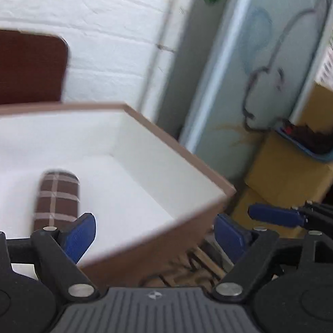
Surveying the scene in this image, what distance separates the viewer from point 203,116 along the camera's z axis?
0.661 metres

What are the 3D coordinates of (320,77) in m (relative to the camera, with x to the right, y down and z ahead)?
(0.812, -0.450, 1.073)

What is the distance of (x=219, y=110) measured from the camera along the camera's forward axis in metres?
0.728

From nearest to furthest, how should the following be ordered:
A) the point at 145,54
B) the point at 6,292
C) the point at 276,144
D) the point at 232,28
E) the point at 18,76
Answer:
the point at 6,292 → the point at 18,76 → the point at 145,54 → the point at 232,28 → the point at 276,144

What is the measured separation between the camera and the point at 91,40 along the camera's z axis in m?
0.400

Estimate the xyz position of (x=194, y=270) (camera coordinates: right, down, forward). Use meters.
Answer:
(0.041, 0.146, 0.331)

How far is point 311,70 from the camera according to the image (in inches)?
39.98

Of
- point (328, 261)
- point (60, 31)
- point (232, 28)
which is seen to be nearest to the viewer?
point (328, 261)

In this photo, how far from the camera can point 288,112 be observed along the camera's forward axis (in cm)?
111.3

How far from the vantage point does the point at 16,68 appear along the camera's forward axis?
0.996 ft

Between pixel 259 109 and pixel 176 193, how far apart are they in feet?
2.114

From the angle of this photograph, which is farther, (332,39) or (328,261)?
(332,39)

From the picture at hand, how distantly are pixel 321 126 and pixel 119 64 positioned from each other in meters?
1.012

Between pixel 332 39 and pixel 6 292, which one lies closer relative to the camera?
pixel 6 292

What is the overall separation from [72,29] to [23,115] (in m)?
0.176

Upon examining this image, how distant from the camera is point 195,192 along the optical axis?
1.207ft

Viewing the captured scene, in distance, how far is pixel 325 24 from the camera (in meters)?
0.901

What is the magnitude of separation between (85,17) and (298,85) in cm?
102.6

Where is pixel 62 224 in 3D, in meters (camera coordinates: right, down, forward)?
(-0.123, 0.070, 0.275)

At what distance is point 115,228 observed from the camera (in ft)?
1.175

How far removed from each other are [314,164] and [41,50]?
902mm

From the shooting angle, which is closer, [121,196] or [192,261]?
[192,261]

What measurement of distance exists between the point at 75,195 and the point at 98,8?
12.72 inches
